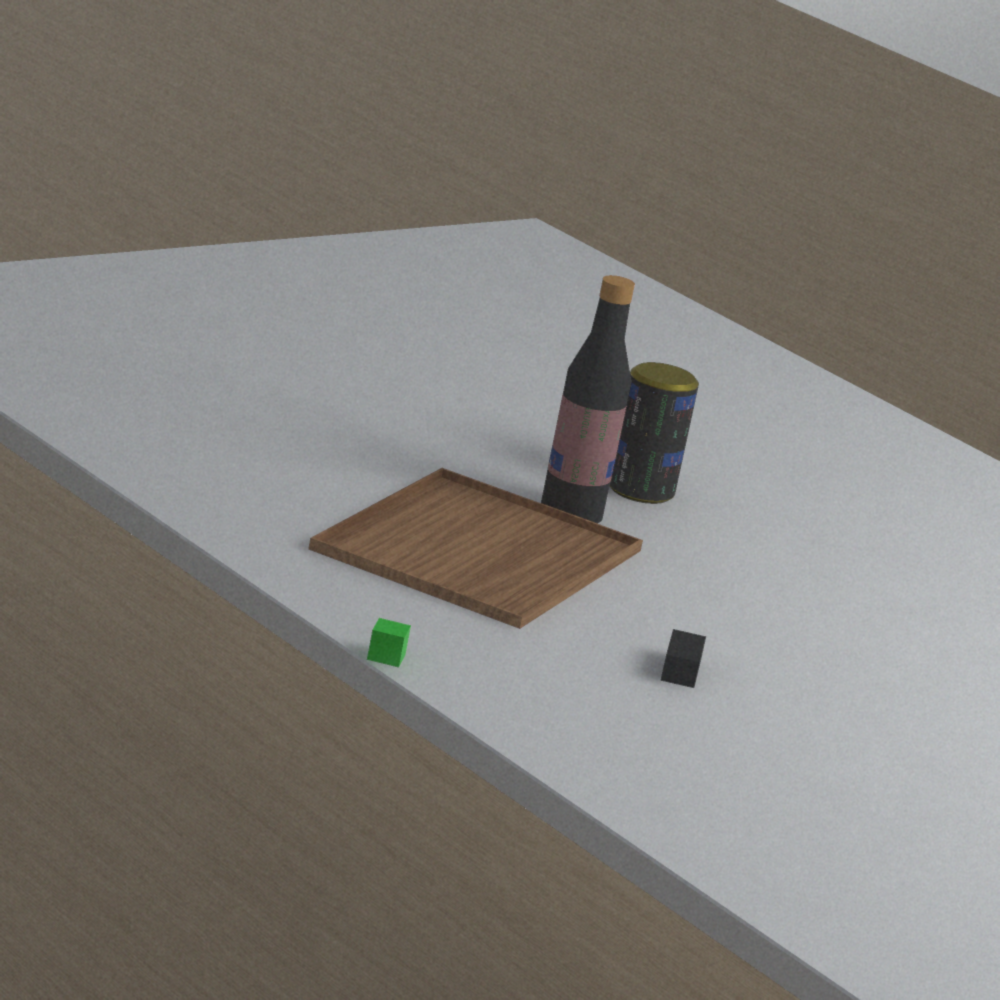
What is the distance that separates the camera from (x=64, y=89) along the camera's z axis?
716.4 cm

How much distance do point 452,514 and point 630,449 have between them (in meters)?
0.207

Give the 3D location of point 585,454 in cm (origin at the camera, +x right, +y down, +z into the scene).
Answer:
(7.9, -4.2, 331.6)

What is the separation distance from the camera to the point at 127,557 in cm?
508.1

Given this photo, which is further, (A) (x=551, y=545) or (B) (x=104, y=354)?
(B) (x=104, y=354)

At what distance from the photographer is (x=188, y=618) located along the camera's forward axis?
4927 mm

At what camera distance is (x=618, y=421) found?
10.881ft

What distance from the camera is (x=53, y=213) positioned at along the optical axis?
643.4 centimetres

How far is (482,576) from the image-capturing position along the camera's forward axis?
10.433ft

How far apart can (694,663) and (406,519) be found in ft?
1.184

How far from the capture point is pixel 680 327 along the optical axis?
3.936 metres

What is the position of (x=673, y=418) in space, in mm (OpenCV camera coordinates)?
(163, -77, 3392)

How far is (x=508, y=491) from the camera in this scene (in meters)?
3.358

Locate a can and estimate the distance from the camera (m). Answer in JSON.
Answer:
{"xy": [654, 432], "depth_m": 3.395}

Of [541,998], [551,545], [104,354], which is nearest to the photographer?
[551,545]

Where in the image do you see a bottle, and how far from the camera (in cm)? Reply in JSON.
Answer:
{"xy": [592, 410], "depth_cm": 330.0}

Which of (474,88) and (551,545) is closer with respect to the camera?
(551,545)

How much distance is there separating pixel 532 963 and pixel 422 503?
41.23 inches

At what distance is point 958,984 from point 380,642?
596 mm
